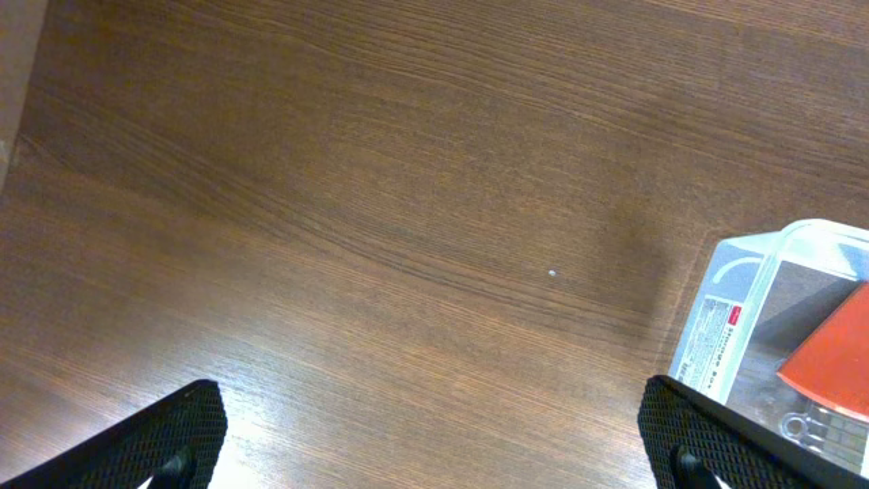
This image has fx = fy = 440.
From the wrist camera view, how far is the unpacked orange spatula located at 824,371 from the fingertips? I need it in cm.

Distance is 35.6 cm.

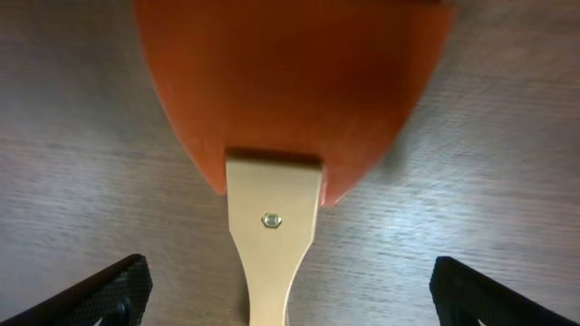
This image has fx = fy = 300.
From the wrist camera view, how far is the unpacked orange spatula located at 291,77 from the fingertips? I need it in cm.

Distance is 6.2 cm.

